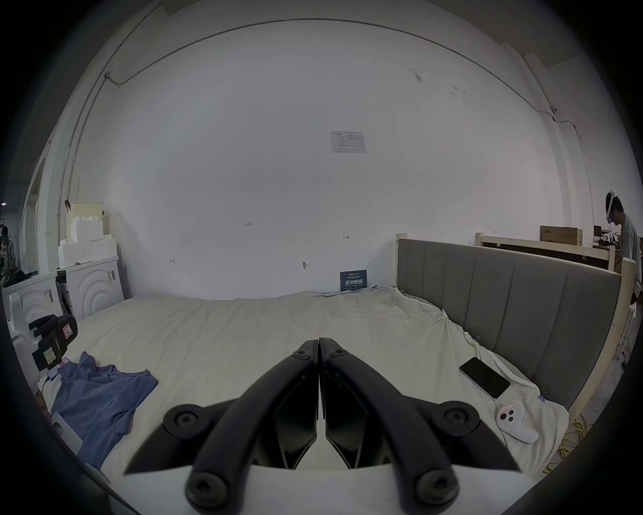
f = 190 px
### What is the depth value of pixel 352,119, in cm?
107.5

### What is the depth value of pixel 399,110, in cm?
107.9

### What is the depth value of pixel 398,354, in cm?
48.4

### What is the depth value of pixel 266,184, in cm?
110.1

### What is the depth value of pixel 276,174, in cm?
109.7

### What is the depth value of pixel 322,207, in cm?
114.9

